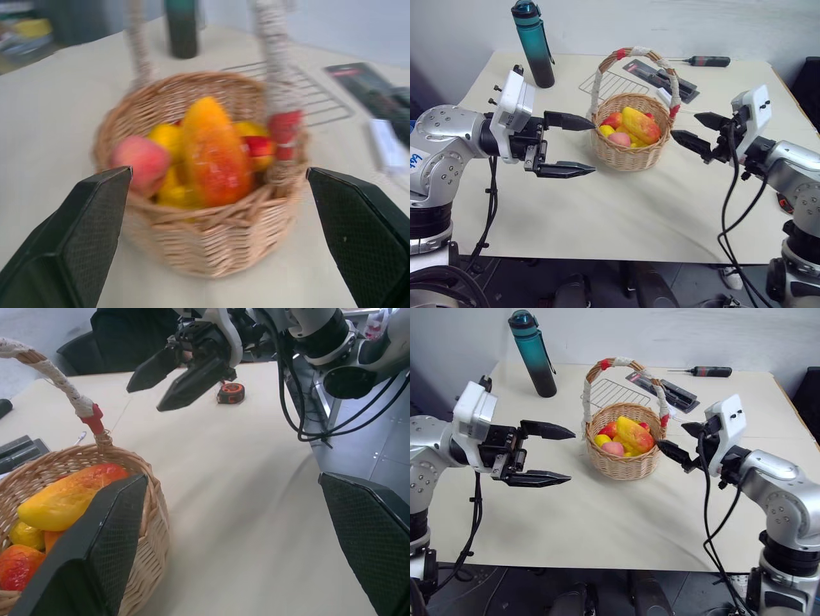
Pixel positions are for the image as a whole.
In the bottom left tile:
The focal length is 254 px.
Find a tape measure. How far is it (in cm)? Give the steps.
Position in the image: (230, 392)
Edges: (218, 393), (244, 393)
Apparent span = 244 - 218 = 26 px
Real span: about 5.7 cm
Distance from the camera = focal length * real span / apparent span = 254 * 5.7 / 26 = 55.7 cm
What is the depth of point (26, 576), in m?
0.231
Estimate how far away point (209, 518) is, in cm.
33.1
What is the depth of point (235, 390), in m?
0.551
